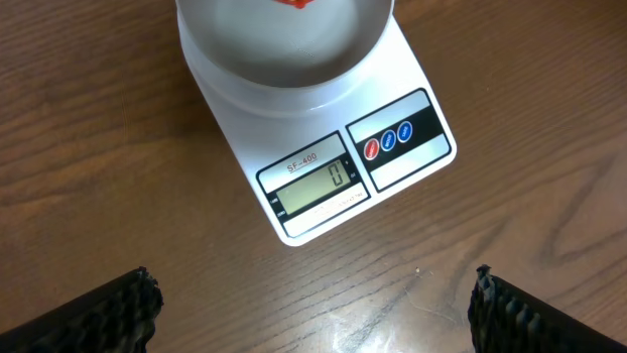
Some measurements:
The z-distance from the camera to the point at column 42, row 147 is twenty-four centimetres.
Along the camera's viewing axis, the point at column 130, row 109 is twenty-five centimetres out.
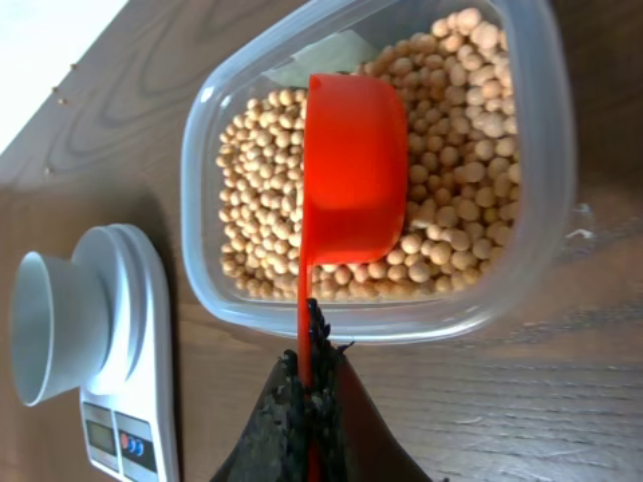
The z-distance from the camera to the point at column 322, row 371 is eight centimetres.
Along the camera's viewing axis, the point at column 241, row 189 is twenty centimetres out.
